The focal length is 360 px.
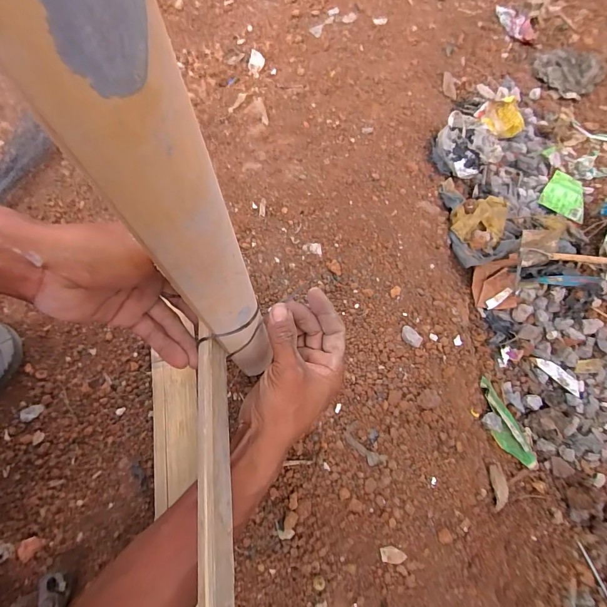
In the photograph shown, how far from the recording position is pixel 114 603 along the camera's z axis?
10.13 inches

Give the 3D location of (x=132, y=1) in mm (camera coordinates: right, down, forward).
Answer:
(-39, -69, 82)

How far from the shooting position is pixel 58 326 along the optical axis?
1.529 feet

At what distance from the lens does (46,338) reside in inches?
18.22

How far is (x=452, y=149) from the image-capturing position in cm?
54.2

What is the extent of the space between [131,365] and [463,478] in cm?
41.4

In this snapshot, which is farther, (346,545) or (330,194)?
(330,194)

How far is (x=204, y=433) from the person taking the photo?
243 mm

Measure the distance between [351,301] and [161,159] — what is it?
1.214ft

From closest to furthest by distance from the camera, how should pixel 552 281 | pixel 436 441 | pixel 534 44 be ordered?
pixel 436 441 → pixel 552 281 → pixel 534 44

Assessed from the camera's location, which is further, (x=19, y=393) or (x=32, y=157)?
(x=32, y=157)

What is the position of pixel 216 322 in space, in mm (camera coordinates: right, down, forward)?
(-59, 13, 243)

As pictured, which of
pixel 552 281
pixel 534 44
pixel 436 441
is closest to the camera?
pixel 436 441

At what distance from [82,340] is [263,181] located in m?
0.333

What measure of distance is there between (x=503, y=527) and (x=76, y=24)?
21.17 inches

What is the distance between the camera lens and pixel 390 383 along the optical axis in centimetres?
43.0

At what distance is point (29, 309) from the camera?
1.556 feet

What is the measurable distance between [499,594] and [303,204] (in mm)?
512

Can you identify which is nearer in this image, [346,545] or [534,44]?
[346,545]

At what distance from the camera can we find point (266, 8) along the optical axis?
2.651 feet

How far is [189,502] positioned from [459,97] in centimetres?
74.9

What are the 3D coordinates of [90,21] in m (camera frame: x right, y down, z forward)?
(-0.045, -0.060, 0.077)

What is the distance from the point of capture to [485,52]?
71.0 centimetres
